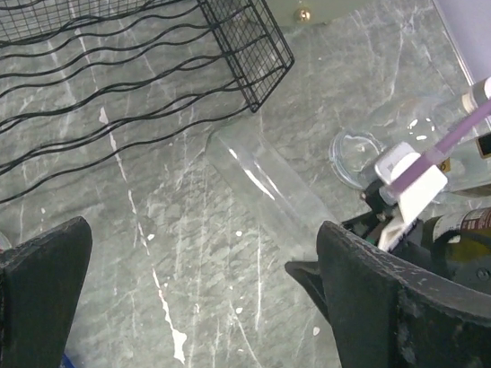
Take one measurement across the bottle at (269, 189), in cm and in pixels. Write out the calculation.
Actual size ≈ 8.5 cm
Opposite edges: (248, 209), (292, 170)
Size in pixels = √((292 − 248)² + (209 − 170)²) = 59 px
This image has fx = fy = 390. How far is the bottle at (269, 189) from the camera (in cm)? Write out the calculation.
Depth = focal length × actual size / size in pixels = 390 × 8.5 / 59 = 56.2 cm
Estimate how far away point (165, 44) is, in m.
0.540
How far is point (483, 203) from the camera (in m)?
0.530
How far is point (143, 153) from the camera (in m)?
0.498
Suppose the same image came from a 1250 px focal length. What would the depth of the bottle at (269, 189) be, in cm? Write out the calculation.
Depth = focal length × actual size / size in pixels = 1250 × 8.5 / 59 = 180.1 cm
